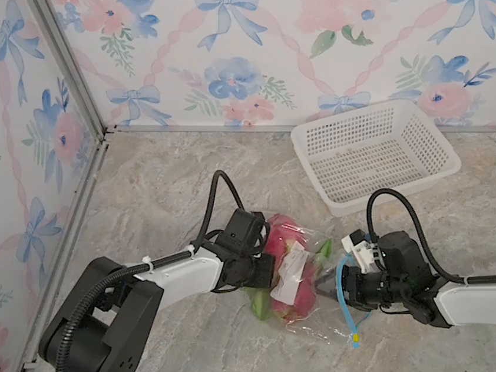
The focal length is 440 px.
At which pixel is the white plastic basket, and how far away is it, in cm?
(366, 158), 115.6 cm
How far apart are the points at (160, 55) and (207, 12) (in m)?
0.174
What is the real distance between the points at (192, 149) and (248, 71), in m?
0.257
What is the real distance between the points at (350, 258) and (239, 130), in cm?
55.3
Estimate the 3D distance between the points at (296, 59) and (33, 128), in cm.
61.8
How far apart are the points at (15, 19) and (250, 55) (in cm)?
50.1
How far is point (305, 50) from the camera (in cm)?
107.9
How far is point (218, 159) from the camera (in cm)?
115.8
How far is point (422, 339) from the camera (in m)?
0.870
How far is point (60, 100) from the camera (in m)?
1.076
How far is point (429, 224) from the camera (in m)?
1.032
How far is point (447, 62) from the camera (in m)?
1.109
